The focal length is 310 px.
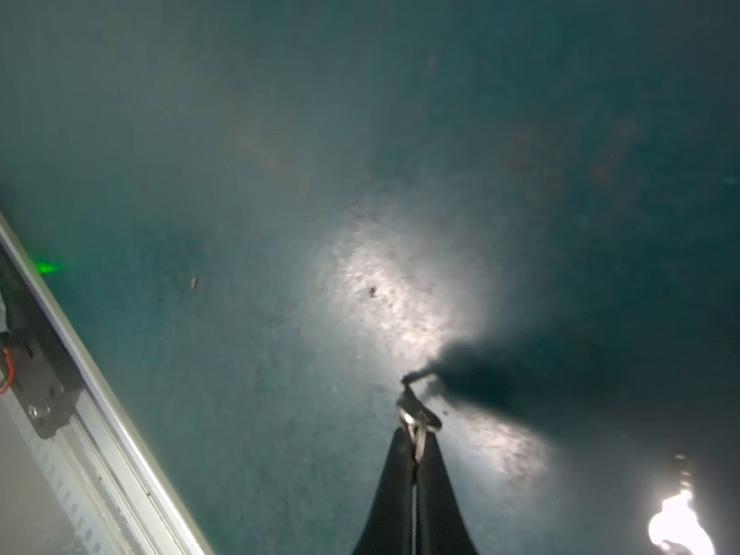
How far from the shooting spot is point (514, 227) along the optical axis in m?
0.091

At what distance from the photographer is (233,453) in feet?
0.585

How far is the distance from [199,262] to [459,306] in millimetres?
131

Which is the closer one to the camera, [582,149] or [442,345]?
[582,149]

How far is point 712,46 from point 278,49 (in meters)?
0.136

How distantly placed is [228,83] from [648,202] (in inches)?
6.31

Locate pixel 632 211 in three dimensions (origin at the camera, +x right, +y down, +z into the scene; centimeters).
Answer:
(7.2, -1.7, 7.5)

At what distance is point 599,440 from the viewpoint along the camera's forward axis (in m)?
0.088

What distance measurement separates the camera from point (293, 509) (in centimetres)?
16.2

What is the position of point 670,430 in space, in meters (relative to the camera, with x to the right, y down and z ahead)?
(0.085, 0.041, 0.078)

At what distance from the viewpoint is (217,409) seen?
0.179m

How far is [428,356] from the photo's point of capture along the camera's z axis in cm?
11.3

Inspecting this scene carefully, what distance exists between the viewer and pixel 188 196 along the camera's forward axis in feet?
0.540

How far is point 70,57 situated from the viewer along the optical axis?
0.194 m

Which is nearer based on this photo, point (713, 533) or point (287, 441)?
point (713, 533)

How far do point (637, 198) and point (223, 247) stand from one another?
16.2cm

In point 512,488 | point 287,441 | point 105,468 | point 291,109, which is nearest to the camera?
point 512,488
